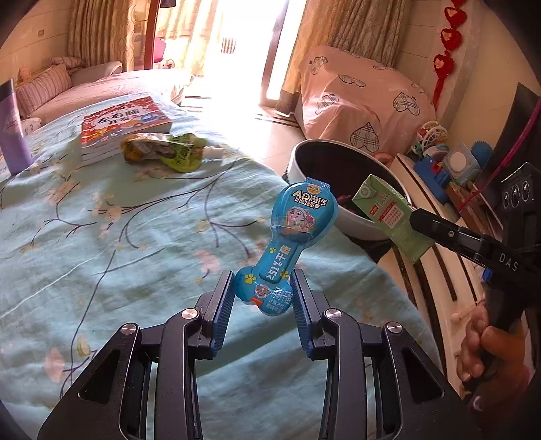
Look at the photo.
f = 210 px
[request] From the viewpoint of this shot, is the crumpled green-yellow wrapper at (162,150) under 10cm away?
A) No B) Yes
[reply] A
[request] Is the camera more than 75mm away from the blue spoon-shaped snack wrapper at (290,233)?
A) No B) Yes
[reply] B
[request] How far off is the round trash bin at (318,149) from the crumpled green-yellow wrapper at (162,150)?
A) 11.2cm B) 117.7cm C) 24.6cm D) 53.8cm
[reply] C
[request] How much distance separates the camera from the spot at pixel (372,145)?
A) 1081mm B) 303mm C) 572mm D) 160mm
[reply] A
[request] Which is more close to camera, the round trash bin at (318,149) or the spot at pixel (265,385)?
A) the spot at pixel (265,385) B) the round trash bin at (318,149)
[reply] A
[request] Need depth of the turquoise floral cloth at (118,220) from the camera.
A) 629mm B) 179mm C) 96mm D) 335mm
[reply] B
